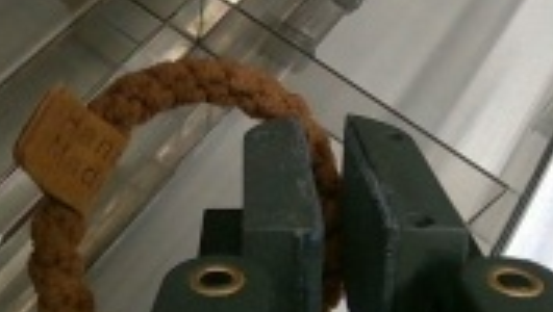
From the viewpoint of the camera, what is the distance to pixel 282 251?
7.7cm

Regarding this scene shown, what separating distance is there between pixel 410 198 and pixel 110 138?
0.143 ft

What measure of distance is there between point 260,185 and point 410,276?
0.071ft

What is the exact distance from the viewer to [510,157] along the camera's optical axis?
7.17 inches

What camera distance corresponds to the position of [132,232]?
159mm

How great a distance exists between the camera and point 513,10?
0.677ft

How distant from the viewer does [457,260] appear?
0.078 metres

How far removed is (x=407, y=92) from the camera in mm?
188

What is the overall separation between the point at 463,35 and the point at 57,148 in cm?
14.1

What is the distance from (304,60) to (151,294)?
2.98 inches

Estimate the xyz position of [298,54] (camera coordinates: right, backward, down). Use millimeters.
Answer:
(6, -183, -27)

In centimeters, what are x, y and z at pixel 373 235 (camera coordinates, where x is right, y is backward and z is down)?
(1.2, -8.3, 1.0)

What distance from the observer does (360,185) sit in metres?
0.090

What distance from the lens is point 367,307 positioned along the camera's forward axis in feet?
0.278

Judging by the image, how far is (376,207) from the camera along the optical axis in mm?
83

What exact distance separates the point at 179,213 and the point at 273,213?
0.085 meters

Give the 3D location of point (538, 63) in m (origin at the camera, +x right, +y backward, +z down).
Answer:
(0.076, -0.198, -0.027)
